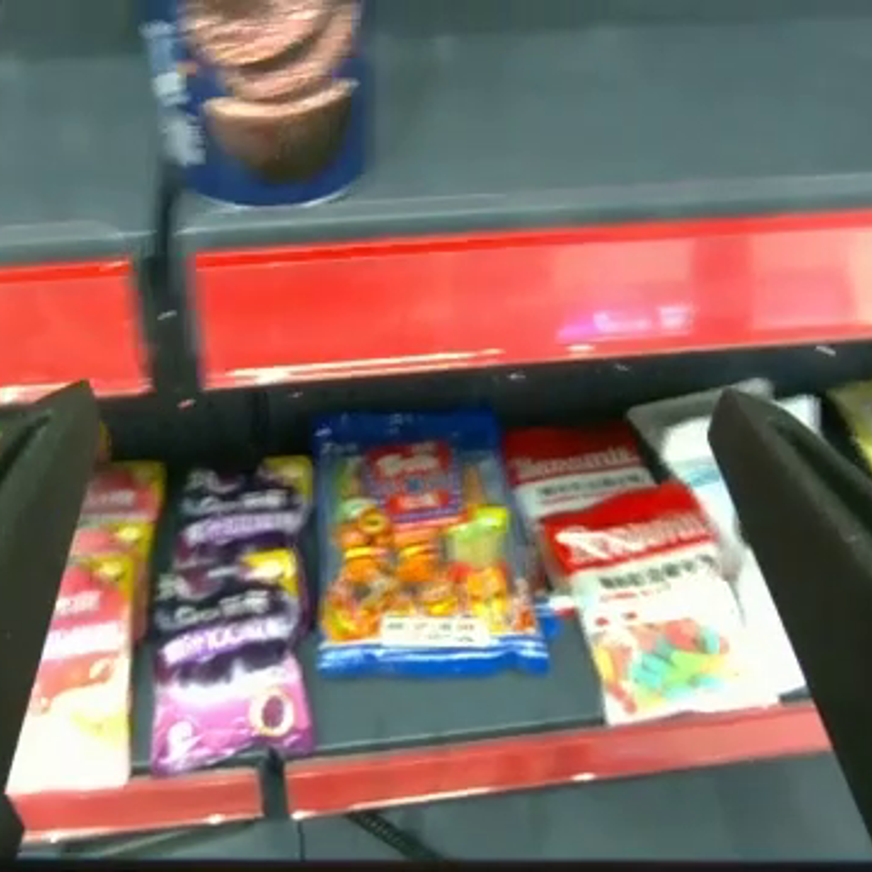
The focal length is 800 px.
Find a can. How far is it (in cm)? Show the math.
Location: (262, 76)
Edges: (158, 102), (366, 102)
Span in pixels = 366 - 158 = 208 px
Actual span ≈ 5.8 cm
Distance = focal length × actual span / span in pixels = 800 × 5.8 / 208 = 22.3 cm
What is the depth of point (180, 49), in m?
0.208
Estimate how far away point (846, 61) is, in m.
0.297
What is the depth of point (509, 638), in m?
0.550
